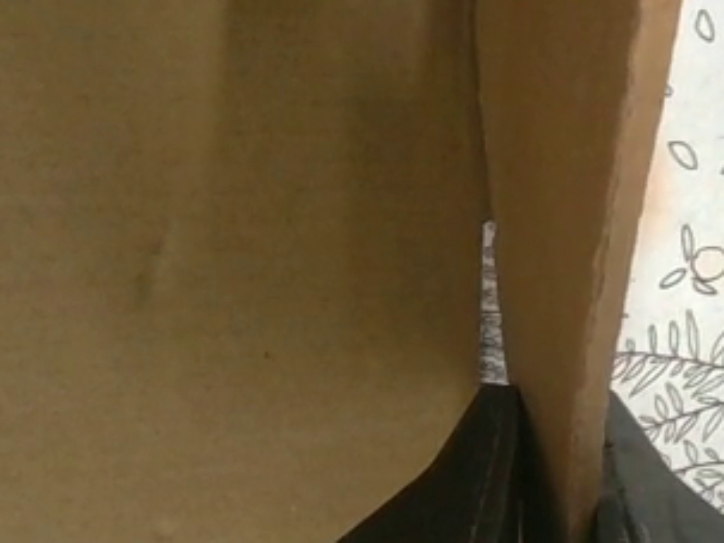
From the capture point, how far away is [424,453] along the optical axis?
0.167 meters

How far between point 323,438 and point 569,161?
66 mm

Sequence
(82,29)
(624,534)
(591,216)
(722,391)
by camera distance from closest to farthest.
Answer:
(624,534) → (591,216) → (82,29) → (722,391)

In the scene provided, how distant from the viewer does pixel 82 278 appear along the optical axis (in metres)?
0.153

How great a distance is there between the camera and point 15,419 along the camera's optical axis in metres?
0.157

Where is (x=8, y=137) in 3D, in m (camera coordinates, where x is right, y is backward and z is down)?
(-0.046, -0.148, -0.018)

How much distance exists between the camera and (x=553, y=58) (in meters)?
0.127

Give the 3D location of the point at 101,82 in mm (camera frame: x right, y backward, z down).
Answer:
(-34, -149, -25)

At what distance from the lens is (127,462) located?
16.1 centimetres

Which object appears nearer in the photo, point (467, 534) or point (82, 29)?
point (467, 534)

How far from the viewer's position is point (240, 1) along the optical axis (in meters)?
0.149

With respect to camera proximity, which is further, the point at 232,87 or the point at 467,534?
the point at 232,87

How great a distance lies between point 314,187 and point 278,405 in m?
0.034

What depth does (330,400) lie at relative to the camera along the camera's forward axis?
16.3cm

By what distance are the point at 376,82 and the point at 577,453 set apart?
6.5 centimetres

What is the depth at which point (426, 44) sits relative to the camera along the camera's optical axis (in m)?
0.152

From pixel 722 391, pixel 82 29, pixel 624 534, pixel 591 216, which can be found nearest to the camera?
pixel 624 534

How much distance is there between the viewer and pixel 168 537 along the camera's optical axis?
0.165 metres

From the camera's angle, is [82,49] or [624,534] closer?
[624,534]

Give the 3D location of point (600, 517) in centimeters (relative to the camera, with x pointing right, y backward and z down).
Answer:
(2.5, -10.5, 2.6)

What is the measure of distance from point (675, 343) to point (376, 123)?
2.55 inches

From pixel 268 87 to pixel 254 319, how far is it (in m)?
0.034

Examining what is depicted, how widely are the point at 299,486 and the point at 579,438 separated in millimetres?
64
